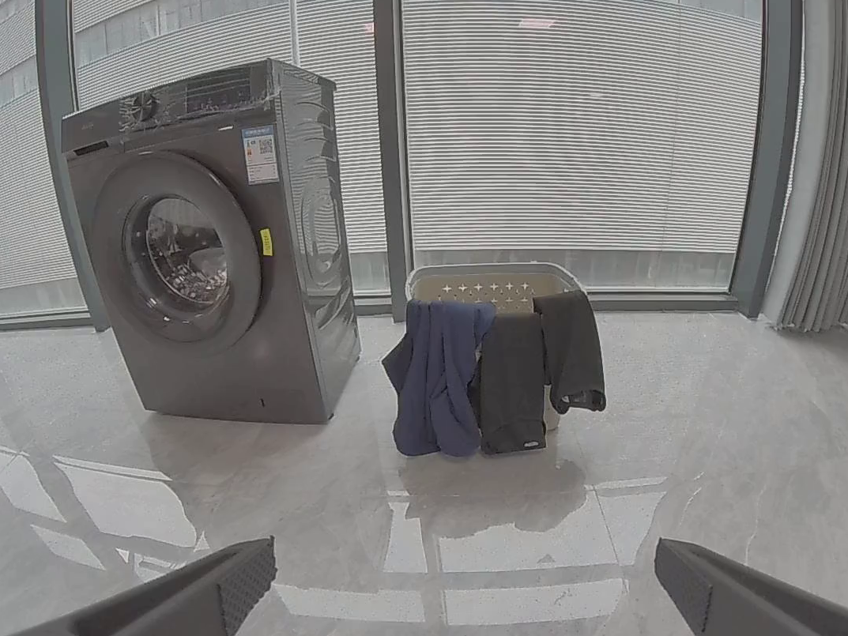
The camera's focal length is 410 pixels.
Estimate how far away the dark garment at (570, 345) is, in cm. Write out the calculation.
Physical size ≈ 23.1 cm
Edge pixels: (561, 294), (581, 408)
Apparent size = sqrt((581 - 561)^2 + (408 - 294)^2) = 116 px
Distance from the camera = focal length * physical size / apparent size = 410 * 23.1 / 116 = 81.6 cm
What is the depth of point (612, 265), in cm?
162.3
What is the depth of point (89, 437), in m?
0.928
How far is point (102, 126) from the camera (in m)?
0.657
